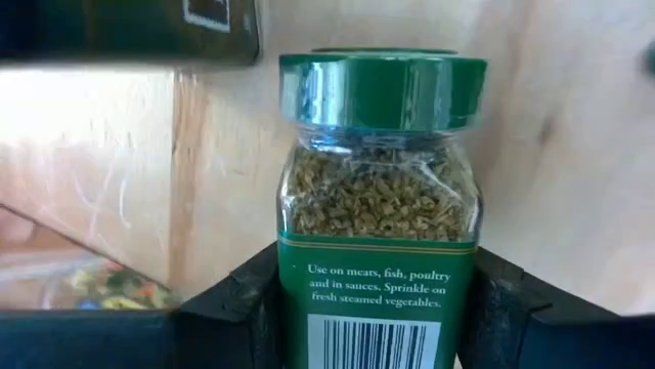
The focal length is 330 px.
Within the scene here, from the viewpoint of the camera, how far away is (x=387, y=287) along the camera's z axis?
2.71 inches

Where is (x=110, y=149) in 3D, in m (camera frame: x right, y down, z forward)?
(-0.075, -0.013, 0.112)

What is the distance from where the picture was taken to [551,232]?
0.373ft

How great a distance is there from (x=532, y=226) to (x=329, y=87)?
9.3 cm

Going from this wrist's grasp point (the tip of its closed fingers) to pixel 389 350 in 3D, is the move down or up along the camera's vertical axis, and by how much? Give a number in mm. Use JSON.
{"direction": "down", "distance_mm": 17}

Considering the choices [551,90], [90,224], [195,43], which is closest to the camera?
[195,43]

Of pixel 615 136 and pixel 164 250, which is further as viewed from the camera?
pixel 164 250

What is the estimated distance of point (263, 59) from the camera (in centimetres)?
9.9

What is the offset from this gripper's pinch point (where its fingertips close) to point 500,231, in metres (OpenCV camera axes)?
(0.049, -0.004, 0.005)

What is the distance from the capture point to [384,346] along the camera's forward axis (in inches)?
2.90

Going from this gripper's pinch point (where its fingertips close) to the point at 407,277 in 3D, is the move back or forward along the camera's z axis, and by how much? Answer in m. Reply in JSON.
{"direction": "back", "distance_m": 0.041}

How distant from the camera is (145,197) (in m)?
0.118

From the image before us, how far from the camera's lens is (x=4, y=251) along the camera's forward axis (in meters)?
0.108

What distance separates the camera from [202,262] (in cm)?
12.6

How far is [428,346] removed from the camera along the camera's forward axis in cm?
7.4

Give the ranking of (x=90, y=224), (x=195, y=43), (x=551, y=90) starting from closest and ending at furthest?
1. (x=195, y=43)
2. (x=551, y=90)
3. (x=90, y=224)

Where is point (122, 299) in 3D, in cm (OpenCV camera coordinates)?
(-7.3, 4.0, 11.5)

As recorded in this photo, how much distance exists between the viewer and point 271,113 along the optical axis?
10.5cm

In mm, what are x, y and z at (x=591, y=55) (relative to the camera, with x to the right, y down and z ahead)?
(75, -38, 94)

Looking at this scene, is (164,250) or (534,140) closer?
(534,140)

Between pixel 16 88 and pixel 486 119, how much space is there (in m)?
0.150

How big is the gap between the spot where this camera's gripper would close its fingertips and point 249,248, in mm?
42

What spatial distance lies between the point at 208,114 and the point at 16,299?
0.262ft

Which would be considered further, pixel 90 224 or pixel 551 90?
pixel 90 224

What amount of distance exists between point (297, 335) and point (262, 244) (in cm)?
5.4

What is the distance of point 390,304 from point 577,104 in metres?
0.084

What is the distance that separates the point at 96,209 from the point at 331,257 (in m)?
0.102
